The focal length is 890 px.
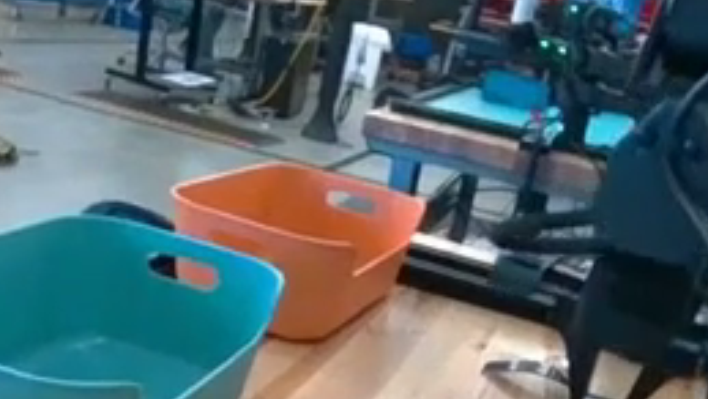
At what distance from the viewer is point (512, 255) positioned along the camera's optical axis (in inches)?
22.65

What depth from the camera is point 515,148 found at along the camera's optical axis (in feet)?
5.882

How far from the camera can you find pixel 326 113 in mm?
5465

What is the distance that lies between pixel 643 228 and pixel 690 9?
0.131m

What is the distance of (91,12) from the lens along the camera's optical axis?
5931mm

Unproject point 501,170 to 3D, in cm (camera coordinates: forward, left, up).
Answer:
(180.9, -29.9, 5.4)

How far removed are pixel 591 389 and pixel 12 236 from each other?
1.316ft

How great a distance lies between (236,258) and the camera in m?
0.526

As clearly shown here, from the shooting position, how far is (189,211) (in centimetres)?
61.6

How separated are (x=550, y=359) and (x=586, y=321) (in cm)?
18.2

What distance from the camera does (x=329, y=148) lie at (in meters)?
5.362

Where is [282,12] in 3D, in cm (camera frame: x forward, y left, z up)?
(563.4, 43.1, 112.4)

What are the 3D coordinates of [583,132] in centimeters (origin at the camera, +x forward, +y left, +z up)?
(186.9, -47.9, 13.5)

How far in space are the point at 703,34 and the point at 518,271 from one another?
18.4 centimetres

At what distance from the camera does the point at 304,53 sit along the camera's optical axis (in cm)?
556.7

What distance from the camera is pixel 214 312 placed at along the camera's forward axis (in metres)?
0.534

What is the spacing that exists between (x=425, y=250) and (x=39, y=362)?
0.412m
